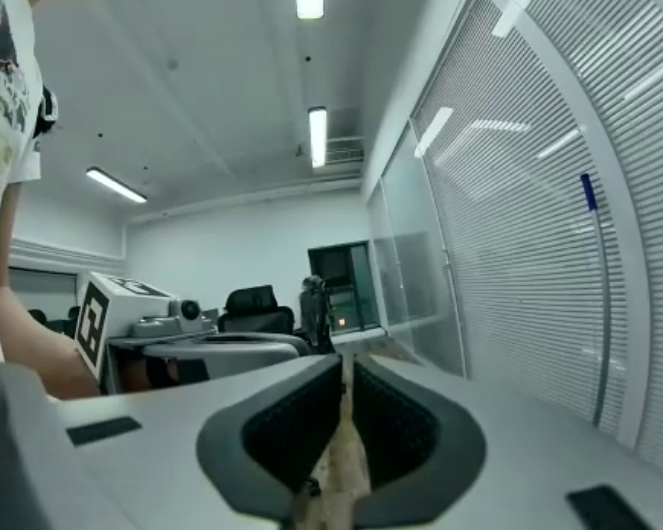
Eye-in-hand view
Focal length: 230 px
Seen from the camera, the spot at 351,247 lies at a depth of 14.9 ft.
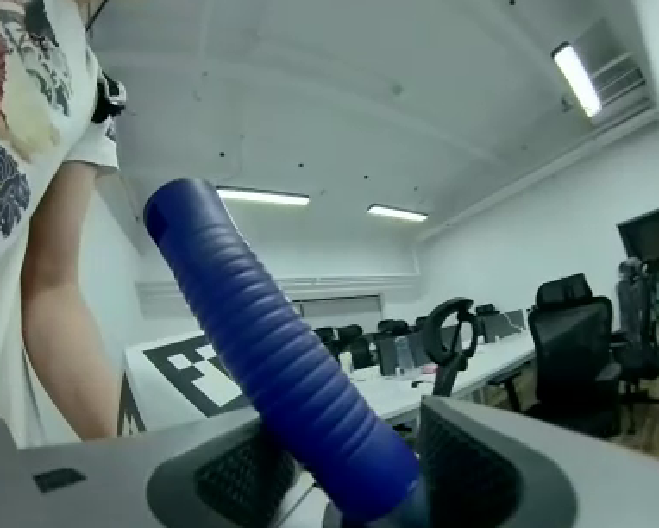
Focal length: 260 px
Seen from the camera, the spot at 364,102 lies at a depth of 9.0 ft.
